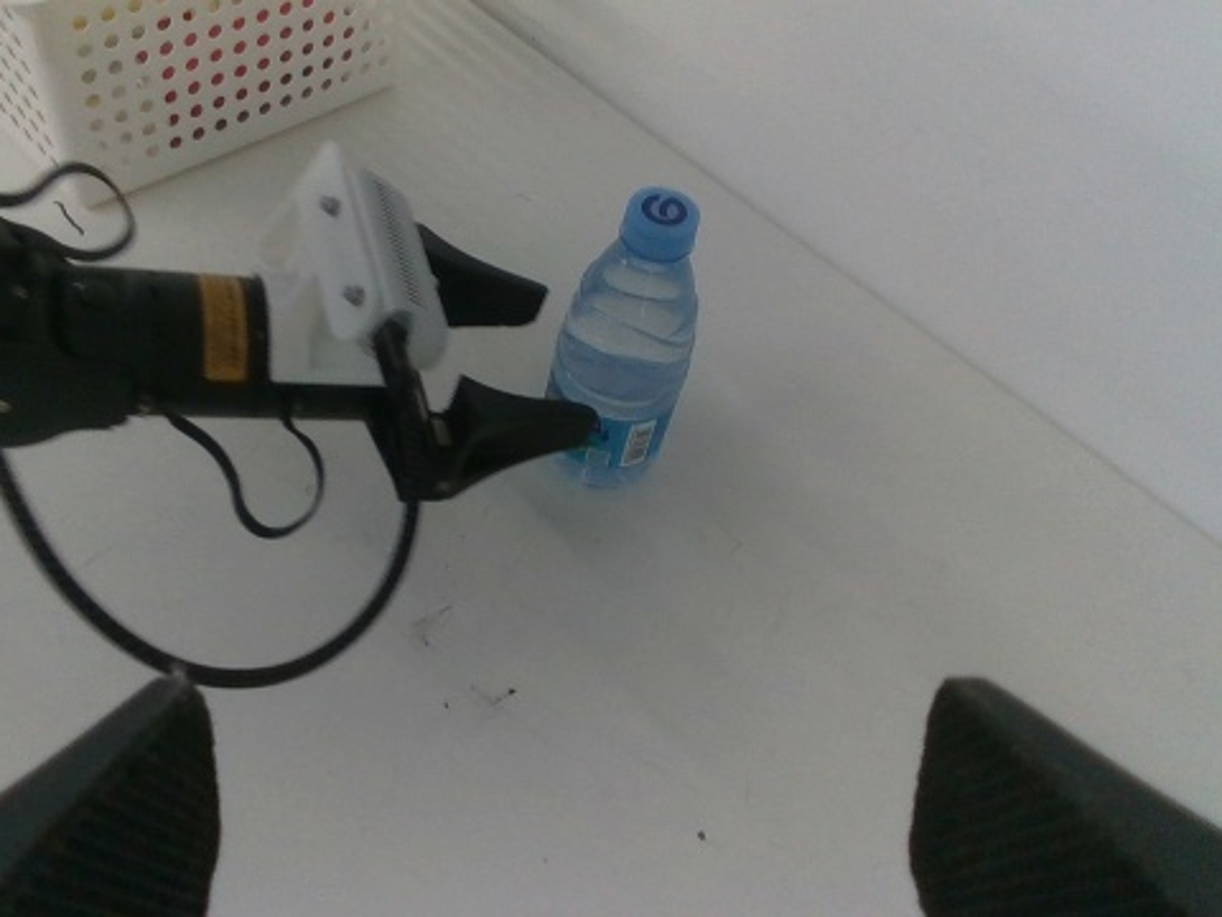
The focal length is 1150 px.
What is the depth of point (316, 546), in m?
0.552
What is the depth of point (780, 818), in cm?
50.0
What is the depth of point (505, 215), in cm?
71.6
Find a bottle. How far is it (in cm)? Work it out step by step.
Location: (635, 309)
Edge pixels: (565, 321), (691, 352)
Apparent size = √((691 - 565)² + (352 - 321)²) = 130 px
Actual size ≈ 5.8 cm
Distance from the camera = focal length · actual size / apparent size = 1150 · 5.8 / 130 = 51.3 cm
